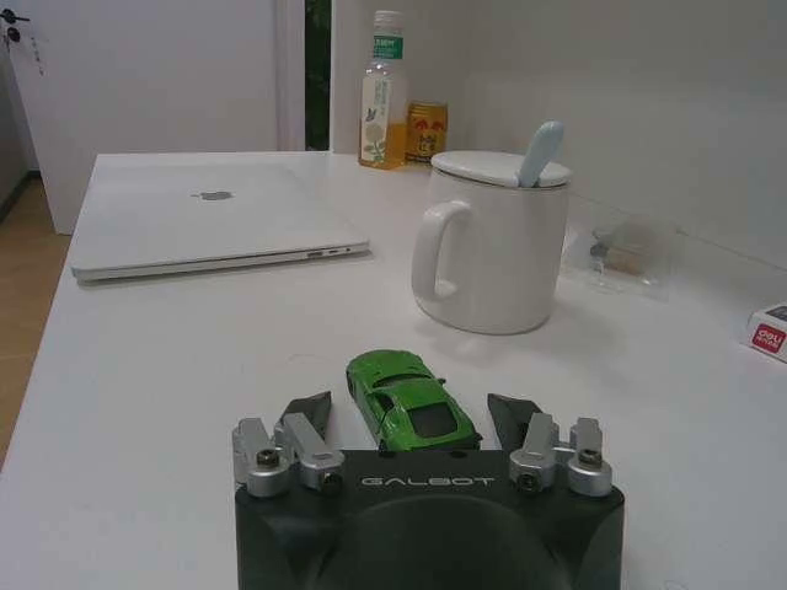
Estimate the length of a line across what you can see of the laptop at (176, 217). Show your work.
Actual size ≈ 21.1 cm
Edges: (79, 227), (327, 204)
Apparent size = √((327 - 79)² + (227 - 204)²) = 249 px
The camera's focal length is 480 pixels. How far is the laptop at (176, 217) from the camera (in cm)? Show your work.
Distance = focal length · actual size / apparent size = 480 · 21.1 / 249 = 40.7 cm
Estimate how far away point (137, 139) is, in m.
1.953
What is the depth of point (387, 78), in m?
0.643
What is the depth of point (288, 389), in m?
0.233
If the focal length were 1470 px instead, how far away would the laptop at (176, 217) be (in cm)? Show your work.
Distance = focal length · actual size / apparent size = 1470 · 21.1 / 249 = 124.6 cm
